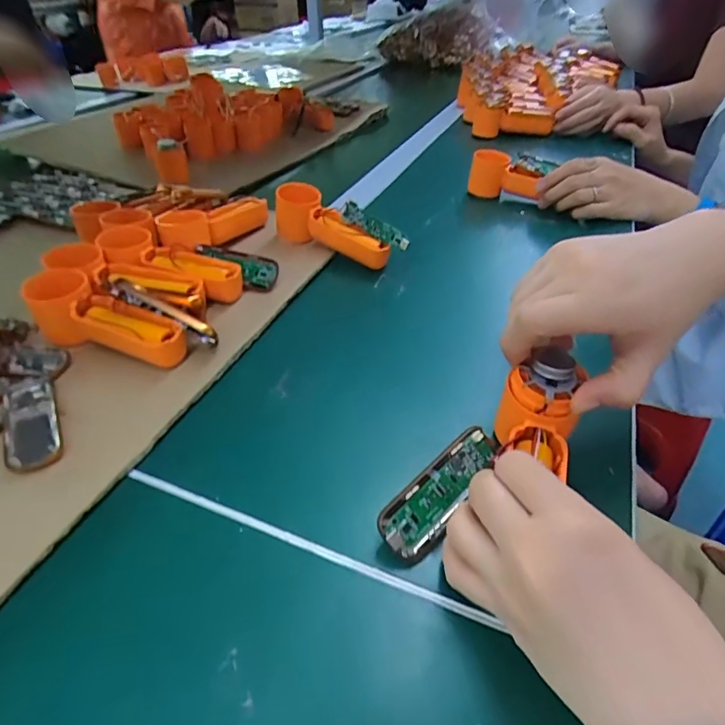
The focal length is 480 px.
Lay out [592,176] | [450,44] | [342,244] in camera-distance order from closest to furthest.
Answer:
1. [342,244]
2. [592,176]
3. [450,44]

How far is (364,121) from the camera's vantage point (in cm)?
87.2

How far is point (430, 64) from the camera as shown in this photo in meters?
1.365

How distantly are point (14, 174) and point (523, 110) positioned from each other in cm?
84.0

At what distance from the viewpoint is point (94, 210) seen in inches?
17.46

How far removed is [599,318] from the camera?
0.763 ft

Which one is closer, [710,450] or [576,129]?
[710,450]

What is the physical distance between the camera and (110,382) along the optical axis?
33.6 centimetres

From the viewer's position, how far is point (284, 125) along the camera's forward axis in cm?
79.1

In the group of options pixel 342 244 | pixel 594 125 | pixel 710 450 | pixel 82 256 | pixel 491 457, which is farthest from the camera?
pixel 594 125

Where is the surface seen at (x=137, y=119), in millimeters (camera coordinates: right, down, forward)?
(-332, -360, 707)

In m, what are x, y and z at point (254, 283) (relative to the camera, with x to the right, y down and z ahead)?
(-0.094, -0.068, 0.417)

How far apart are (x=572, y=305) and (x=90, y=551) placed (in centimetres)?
27.5

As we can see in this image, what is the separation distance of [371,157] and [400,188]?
1.098ft

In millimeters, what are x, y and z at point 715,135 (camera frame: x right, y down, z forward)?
(515, -331, 699)

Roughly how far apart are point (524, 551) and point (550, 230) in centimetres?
45.6

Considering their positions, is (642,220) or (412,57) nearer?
(642,220)

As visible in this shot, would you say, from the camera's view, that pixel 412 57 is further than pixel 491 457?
Yes

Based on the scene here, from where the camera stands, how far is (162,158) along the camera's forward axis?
1.974ft

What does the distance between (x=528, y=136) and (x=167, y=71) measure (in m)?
0.796

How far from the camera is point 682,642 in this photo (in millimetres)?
157

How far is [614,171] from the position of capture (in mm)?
527

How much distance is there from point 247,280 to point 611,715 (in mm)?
369
